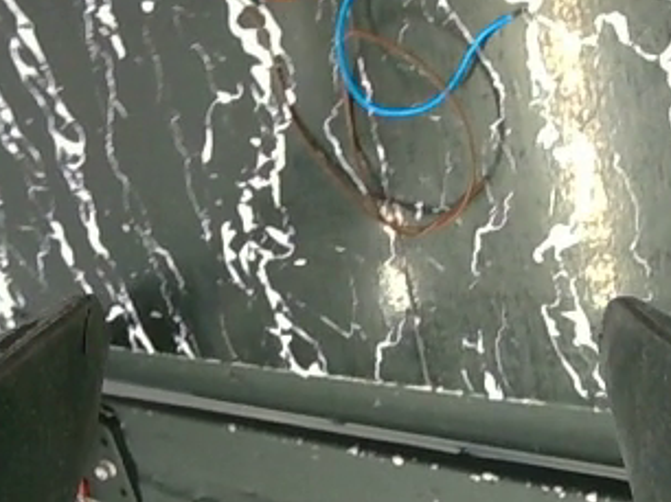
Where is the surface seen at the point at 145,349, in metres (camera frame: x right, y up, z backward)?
(-0.113, -0.058, -0.522)

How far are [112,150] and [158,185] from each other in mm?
34

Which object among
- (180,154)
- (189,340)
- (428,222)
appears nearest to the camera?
(428,222)

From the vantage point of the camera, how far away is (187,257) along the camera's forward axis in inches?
18.25

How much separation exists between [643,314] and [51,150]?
1.391 feet

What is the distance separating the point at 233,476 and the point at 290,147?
22.6 cm

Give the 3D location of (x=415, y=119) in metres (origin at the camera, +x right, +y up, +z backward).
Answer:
(0.033, 0.054, -0.347)

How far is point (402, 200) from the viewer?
368 mm

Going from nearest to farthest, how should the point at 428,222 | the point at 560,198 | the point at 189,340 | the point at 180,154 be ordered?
the point at 560,198
the point at 428,222
the point at 180,154
the point at 189,340

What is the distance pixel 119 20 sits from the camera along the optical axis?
1.374ft

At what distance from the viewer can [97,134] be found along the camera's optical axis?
1.524 ft

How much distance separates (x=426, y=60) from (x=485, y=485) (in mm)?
202

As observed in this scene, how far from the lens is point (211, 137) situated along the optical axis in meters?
0.42

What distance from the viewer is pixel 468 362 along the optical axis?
385 millimetres

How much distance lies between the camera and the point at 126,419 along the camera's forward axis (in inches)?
22.18

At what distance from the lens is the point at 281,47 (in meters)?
0.37

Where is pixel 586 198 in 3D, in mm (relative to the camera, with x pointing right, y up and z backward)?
(94, 20, -319)

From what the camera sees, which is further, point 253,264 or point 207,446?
point 207,446

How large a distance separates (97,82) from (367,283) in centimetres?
18.0

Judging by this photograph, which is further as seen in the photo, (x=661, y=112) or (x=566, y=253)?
(x=566, y=253)

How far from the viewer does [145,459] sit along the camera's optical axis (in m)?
0.57

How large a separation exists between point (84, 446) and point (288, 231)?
27.6 cm
